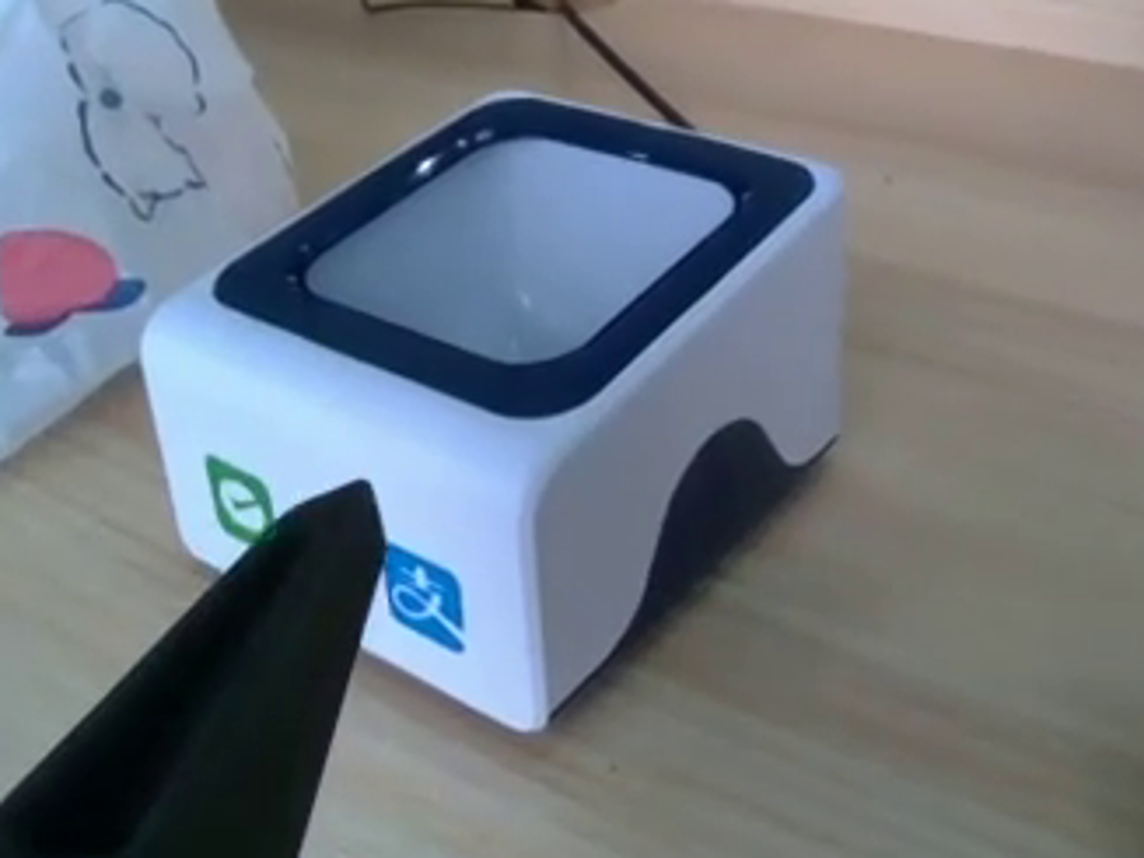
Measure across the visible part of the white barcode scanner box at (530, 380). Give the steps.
Actual size ≈ 11.0 cm
Edge pixels: (350, 184), (708, 573)
Size in the image = √((708 − 350)² + (573 − 184)²) = 529 px
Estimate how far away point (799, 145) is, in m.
0.416
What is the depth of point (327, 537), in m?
0.111
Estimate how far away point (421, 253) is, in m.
0.241
